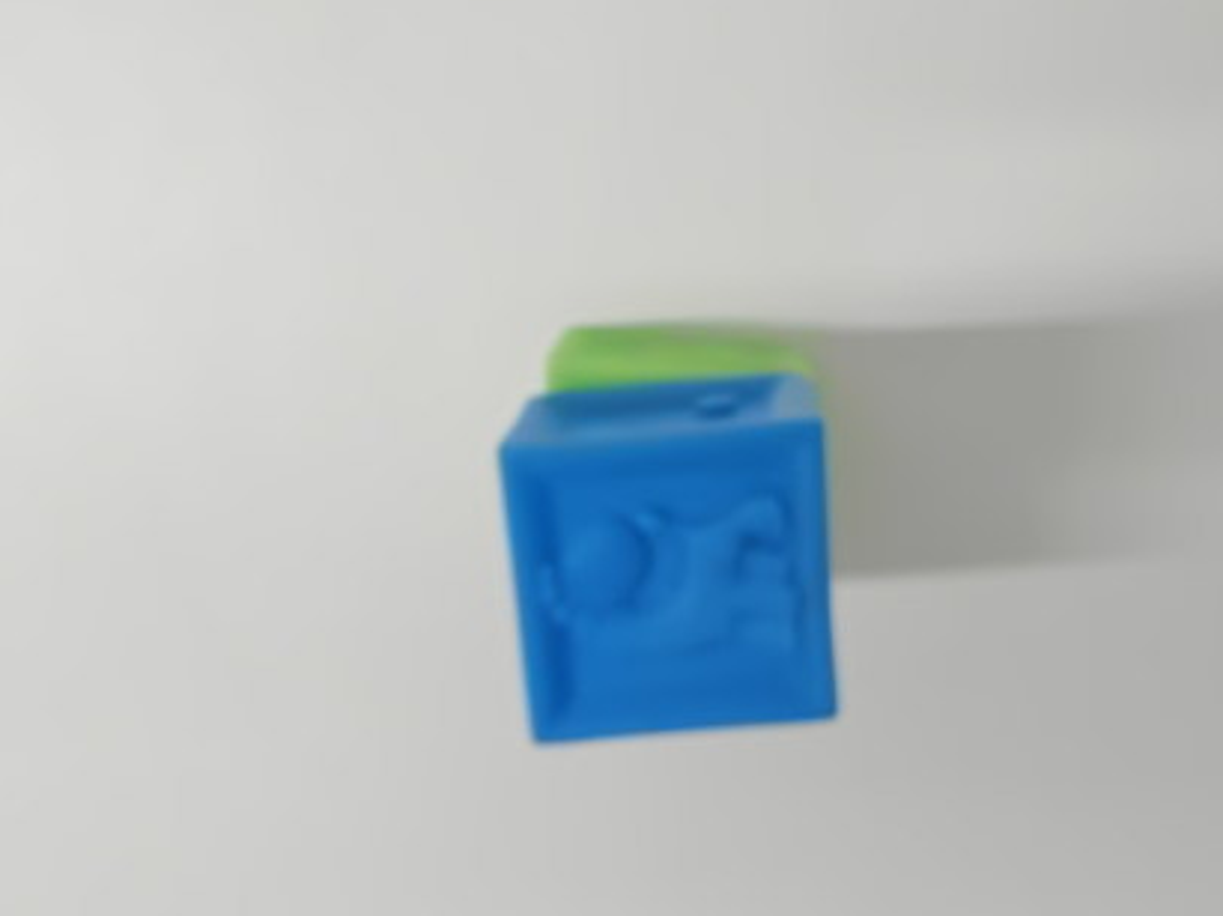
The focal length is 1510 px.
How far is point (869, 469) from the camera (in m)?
0.35
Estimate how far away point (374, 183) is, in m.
0.33
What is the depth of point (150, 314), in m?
0.34
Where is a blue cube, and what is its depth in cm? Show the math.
Position in the image: (663, 502)
Edges: (513, 570), (825, 543)
Size in the image = sqrt((825 - 513)^2 + (570 - 543)^2) = 313 px
Real size: about 5.2 cm
Depth = focal length * real size / size in the image = 1510 * 5.2 / 313 = 25.1 cm
